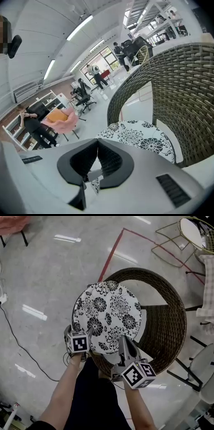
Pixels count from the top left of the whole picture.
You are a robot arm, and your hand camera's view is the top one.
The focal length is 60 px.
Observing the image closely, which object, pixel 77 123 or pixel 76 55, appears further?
pixel 76 55

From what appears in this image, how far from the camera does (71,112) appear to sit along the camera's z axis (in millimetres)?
1436

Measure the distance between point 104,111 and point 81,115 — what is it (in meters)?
1.108

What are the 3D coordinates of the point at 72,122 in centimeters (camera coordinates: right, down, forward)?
(-74.5, 34.2, 124.7)

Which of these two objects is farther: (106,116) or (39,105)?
(39,105)

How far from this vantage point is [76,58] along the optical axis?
3.209 meters

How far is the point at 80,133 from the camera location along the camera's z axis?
52.54 inches

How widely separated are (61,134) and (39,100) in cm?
179.2

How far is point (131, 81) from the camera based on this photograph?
0.276 m

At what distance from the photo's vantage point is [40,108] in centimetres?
177.3

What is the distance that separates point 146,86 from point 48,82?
509.8 centimetres

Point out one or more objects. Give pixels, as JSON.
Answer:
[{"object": "cushion", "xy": [140, 136]}]

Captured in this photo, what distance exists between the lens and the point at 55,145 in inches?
53.49

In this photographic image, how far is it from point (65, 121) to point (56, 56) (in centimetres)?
278.2

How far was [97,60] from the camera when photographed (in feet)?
14.260

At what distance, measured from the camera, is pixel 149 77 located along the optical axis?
20.4 centimetres

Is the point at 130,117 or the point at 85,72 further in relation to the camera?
the point at 85,72

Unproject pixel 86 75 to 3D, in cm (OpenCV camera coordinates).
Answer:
(-170.8, -267.0, 485.4)
